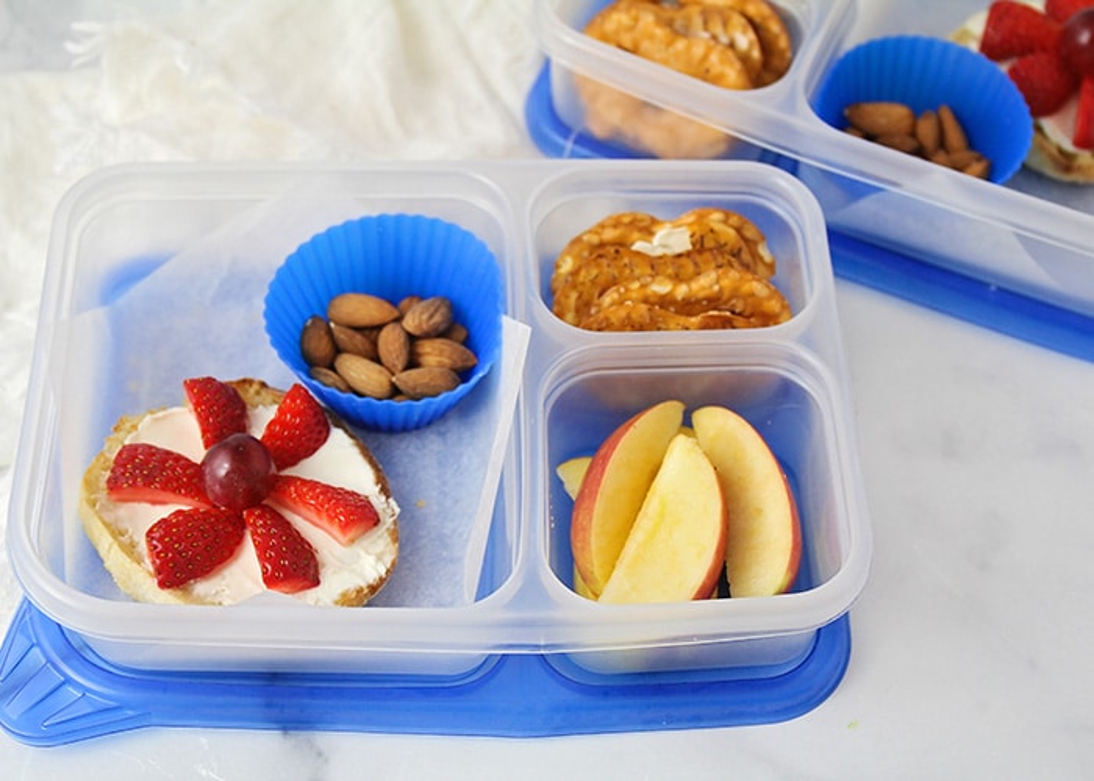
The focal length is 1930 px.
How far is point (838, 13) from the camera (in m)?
0.667
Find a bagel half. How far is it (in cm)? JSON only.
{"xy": [241, 569], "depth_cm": 54.9}
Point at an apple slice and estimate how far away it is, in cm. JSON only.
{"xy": [618, 489], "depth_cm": 55.8}
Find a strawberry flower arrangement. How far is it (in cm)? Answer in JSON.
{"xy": [238, 492], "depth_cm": 54.9}
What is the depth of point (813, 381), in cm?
58.4
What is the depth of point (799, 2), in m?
0.678
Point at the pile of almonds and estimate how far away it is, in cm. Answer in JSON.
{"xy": [386, 347], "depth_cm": 59.7}
